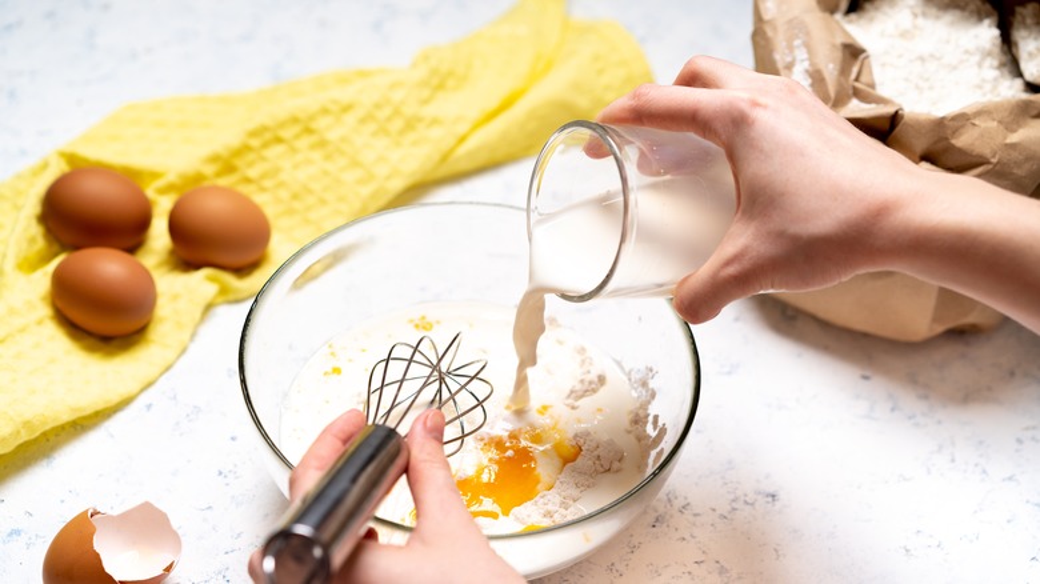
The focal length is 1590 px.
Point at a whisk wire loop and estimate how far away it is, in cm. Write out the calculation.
Location: (430, 388)
Edges: (370, 375), (486, 400)
Span in the image = √((486 − 370)² + (400 − 375)²) = 119 px
Real span ≈ 5.8 cm
Depth = focal length × real span / span in the image = 1590 × 5.8 / 119 = 77.5 cm
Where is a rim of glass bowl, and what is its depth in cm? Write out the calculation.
Location: (399, 526)
Edges: (251, 306), (679, 450)
Span in the image = √((679 − 251)² + (450 − 306)²) = 452 px
Real span ≈ 19.7 cm
Depth = focal length × real span / span in the image = 1590 × 19.7 / 452 = 69.3 cm
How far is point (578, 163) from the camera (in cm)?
74.2
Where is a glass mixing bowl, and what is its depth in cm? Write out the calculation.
Location: (459, 275)
Edges: (275, 275), (691, 423)
Span in the image = √((691 − 275)² + (423 − 275)²) = 442 px
Real span ≈ 22.7 cm
Depth = focal length × real span / span in the image = 1590 × 22.7 / 442 = 81.7 cm
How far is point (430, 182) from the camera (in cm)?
94.1
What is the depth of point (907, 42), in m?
0.860
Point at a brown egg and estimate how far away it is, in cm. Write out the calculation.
Location: (96, 210)
Edges: (43, 202), (151, 218)
Span in the image = √((151 − 43)² + (218 − 202)²) = 109 px
Real span ≈ 5.8 cm
Depth = focal length × real span / span in the image = 1590 × 5.8 / 109 = 84.6 cm
